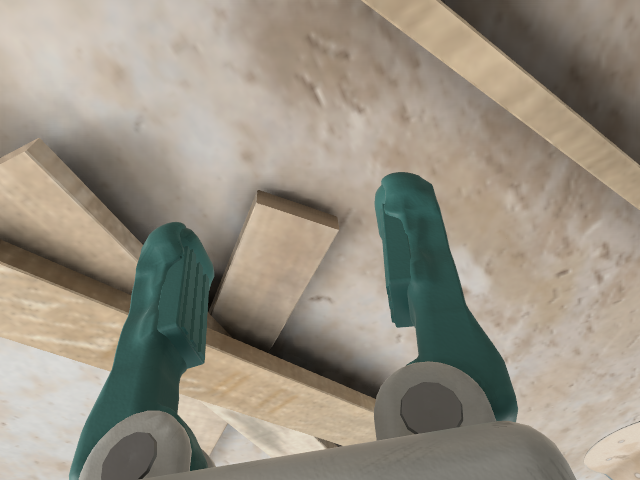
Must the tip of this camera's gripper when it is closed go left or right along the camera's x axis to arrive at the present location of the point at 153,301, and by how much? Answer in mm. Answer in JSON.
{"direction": "left", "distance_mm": 32}

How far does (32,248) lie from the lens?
0.211m

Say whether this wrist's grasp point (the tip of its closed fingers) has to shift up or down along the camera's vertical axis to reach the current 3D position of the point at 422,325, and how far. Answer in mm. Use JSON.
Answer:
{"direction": "down", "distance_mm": 20}

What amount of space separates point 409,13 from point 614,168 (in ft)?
0.412

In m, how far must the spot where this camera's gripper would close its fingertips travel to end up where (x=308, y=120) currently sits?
0.114

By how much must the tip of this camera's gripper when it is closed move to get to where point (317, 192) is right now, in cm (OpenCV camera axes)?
(0.8, -2.6, 12.3)

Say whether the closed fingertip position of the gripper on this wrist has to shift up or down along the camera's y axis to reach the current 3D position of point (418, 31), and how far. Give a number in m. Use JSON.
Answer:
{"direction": "up", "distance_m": 0.074}

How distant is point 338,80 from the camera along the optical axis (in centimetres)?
20.7

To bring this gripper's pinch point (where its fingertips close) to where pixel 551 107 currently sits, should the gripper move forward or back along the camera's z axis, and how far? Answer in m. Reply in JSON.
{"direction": "forward", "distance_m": 0.047}

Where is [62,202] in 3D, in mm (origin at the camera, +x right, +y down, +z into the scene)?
(-126, -18, 197)

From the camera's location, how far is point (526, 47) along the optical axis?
0.666 feet

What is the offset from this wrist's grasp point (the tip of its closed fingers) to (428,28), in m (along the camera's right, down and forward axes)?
(0.049, -0.075, 0.026)

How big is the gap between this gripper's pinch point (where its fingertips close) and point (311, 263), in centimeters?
13.8

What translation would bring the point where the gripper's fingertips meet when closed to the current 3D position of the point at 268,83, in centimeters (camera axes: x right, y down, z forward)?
(-1.7, -7.7, 8.3)

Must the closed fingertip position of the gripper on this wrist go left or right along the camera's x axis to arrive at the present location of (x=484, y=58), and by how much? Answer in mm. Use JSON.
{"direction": "right", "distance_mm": 73}

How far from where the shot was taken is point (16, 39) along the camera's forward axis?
7.30 inches

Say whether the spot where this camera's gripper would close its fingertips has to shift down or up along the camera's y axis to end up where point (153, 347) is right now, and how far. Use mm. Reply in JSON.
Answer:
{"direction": "down", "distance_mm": 27}

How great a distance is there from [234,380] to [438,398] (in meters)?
0.239

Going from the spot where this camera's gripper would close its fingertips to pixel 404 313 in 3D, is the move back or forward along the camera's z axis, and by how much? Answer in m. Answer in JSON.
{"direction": "back", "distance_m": 0.031}
